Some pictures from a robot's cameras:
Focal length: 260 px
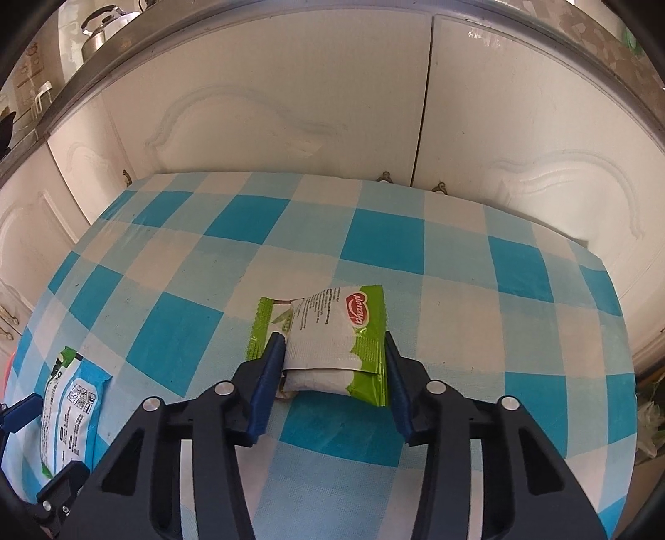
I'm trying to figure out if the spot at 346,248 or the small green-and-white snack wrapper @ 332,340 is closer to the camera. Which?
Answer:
I'd say the small green-and-white snack wrapper @ 332,340.
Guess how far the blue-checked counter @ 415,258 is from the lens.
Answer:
I'd estimate 16.6 centimetres.
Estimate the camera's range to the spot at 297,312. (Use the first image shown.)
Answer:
Close to 12.4 centimetres.
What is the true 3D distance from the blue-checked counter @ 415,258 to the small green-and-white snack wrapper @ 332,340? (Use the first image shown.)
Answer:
It comes to 9.0 centimetres.
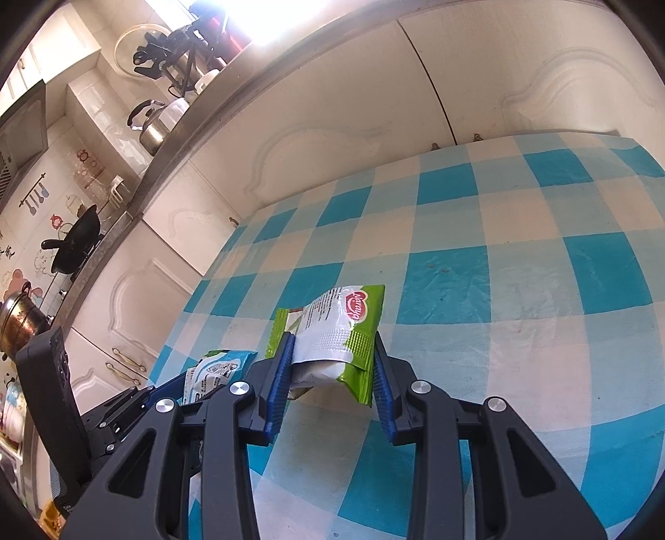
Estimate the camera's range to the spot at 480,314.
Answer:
The spot at 480,314 sits about 12.0 centimetres away.
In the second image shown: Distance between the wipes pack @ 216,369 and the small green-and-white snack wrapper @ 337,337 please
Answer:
That's roughly 12.9 centimetres.
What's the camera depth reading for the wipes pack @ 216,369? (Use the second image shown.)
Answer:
About 17.7 centimetres.
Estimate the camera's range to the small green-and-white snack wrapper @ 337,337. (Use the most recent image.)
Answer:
Looks like 10.3 centimetres.
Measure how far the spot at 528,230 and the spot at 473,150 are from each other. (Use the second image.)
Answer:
They're about 13.3 centimetres apart.
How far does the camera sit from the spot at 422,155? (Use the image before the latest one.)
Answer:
It's roughly 19.5 centimetres from the lens.
